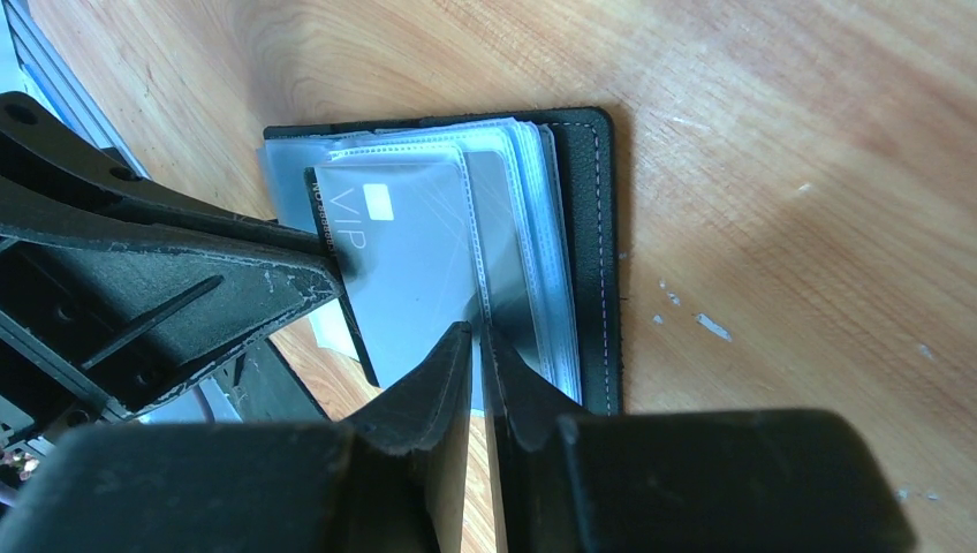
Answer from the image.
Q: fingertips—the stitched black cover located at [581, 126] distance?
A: ~2.7 in
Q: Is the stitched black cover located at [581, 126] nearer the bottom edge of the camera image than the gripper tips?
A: no
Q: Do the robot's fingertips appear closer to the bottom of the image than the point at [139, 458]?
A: no
